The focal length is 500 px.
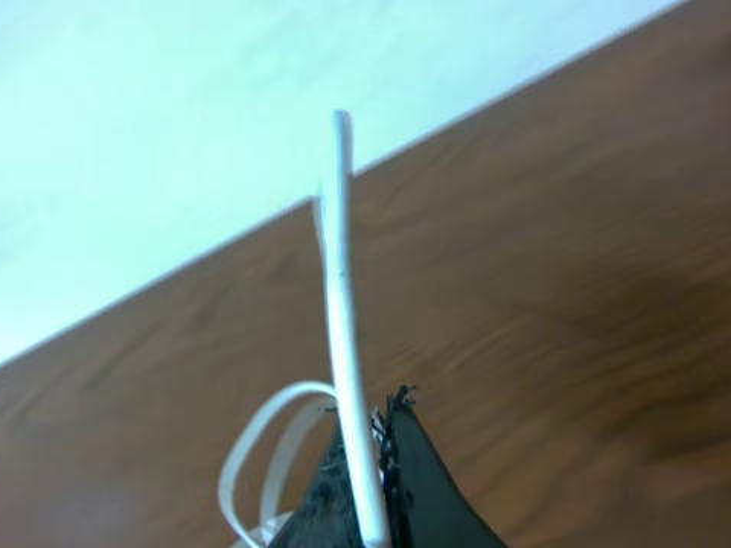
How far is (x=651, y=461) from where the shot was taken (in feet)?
0.801

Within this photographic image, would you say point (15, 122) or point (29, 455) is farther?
point (29, 455)

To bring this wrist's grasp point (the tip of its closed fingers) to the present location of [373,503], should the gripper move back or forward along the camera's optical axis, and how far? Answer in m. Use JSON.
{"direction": "back", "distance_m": 0.030}

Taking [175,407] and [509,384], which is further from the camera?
[175,407]

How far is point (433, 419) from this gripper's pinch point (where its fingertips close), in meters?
0.225

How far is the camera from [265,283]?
0.457 metres

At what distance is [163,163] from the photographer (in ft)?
1.459

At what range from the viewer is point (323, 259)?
439 mm

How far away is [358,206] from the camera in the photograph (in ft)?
1.507

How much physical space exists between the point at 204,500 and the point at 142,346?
196 mm

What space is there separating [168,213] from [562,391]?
15.28 inches

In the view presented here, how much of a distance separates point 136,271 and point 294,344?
0.785 ft

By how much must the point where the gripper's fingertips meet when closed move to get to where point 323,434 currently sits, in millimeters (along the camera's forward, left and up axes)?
(241, 28, -75)

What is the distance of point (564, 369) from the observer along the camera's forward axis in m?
0.290

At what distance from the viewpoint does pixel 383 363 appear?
350 mm

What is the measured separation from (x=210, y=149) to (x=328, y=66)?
0.424 ft

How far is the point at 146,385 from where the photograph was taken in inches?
17.71

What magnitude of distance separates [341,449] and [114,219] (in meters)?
0.471

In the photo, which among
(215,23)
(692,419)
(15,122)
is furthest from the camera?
(15,122)

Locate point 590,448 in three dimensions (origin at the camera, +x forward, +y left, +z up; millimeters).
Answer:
(260, -118, -92)

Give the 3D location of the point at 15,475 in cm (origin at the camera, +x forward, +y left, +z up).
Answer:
(45.9, 32.9, -19.0)

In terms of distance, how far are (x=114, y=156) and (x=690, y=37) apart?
1.612 feet

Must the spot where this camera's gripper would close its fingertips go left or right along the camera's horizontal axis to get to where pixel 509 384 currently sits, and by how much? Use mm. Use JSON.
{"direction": "right", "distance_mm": 88}

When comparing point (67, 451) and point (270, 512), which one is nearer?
point (270, 512)

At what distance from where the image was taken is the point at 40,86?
378 millimetres

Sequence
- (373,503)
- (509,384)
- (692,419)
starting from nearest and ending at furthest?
(373,503) → (692,419) → (509,384)

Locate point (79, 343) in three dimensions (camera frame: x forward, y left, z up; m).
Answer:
(0.542, 0.316, -0.077)
